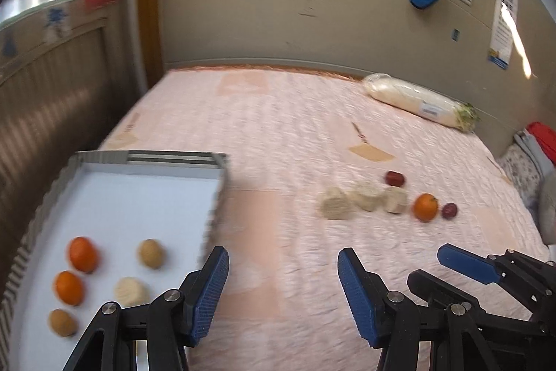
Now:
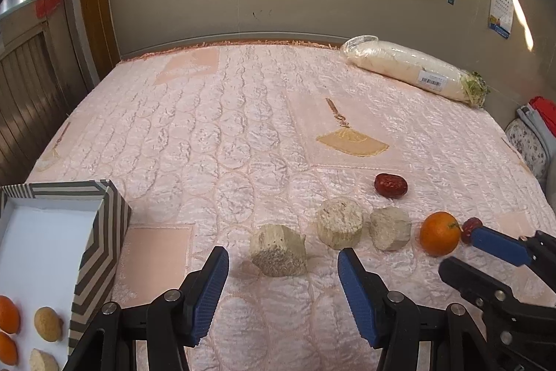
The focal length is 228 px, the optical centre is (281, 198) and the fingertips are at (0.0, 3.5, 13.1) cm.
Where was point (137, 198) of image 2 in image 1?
[234, 172]
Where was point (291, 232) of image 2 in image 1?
[342, 193]
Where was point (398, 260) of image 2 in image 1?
[399, 220]
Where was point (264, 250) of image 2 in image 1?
[330, 198]
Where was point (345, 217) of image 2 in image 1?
[369, 189]
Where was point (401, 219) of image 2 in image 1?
[402, 192]
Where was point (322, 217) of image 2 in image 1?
[356, 189]
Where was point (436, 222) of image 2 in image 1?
[423, 198]
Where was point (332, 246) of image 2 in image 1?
[362, 207]
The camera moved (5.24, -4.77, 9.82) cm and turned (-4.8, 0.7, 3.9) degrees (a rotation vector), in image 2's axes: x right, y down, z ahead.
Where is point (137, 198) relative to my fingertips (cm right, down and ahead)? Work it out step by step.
Match in image 1: (234, 172)
Lens distortion: too large to triangulate
Estimated depth ≈ 15.6 cm
Right of the camera ≈ -11.6 cm
Down from the camera ≈ 0.0 cm
From the fingertips = (right, down, depth) - fingertips = (-11.6, 0.0, 15.6) - (0.0, 3.5, 13.1) = (-11.6, -3.5, 2.5) cm
Between the fingers? no
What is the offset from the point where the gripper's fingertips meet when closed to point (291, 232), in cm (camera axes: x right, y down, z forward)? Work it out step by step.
Match in image 1: (342, 193)
Lens distortion: small
Without the rotation = (342, 193) rotated by (4.8, -0.7, -3.9) degrees = (338, 170)
Disparity in y = 170 - 232 = -62 px
Pixels from centre = 170 - 198 = -28 px
Depth = (focal length · move down - pixels from centre · move ahead) / disparity = (228 · (-4.77) - (-28) · 9.82) / (-62) = (-1087.56 - (-274.96)) / (-62) = -812.6 / (-62) = 13.1 cm
Right of the camera = (x - centre x) · depth / focal length = (291 - 281) · 13.1 / 228 = 0.6 cm
Down from the camera = (y - centre y) · depth / focal length = (232 - 198) · 13.1 / 228 = 2.0 cm
From the fingertips = (right, down, depth) - fingertips = (0.6, 2.0, 13.1) - (0.0, 3.5, 13.1) = (0.6, -1.5, 0.0) cm
Between the fingers? maybe
